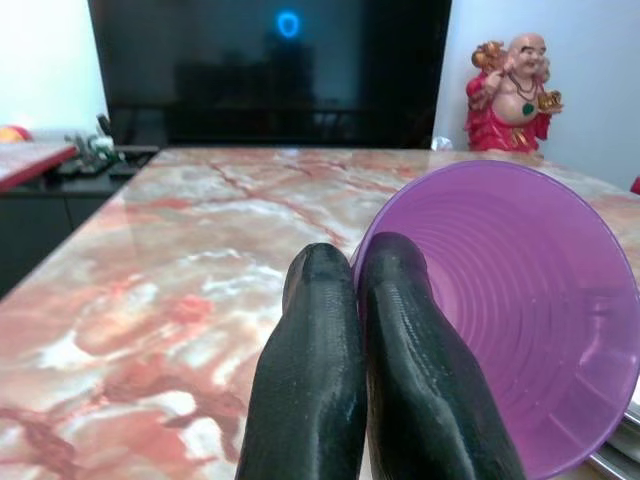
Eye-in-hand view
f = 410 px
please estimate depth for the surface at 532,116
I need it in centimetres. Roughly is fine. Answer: 139
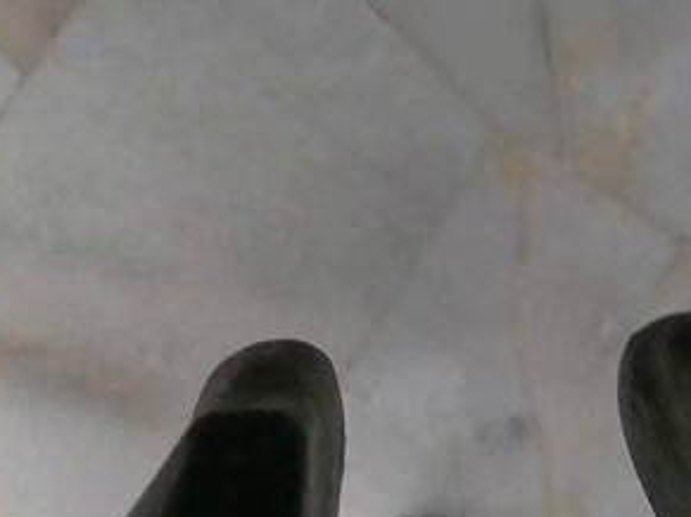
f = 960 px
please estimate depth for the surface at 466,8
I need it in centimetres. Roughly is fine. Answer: 73
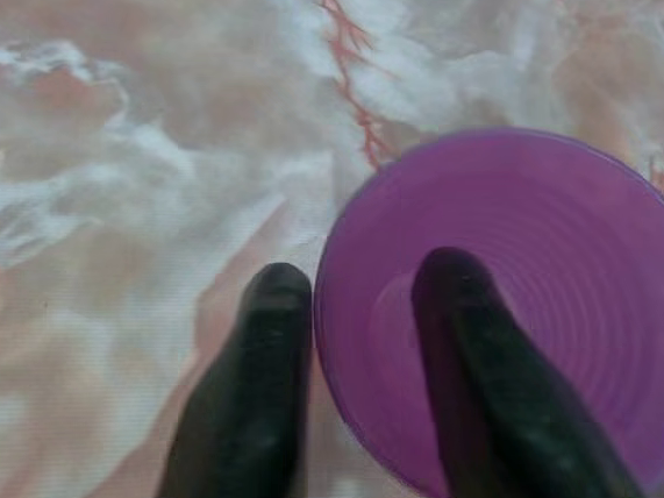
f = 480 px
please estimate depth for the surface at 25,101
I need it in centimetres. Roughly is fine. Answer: 19
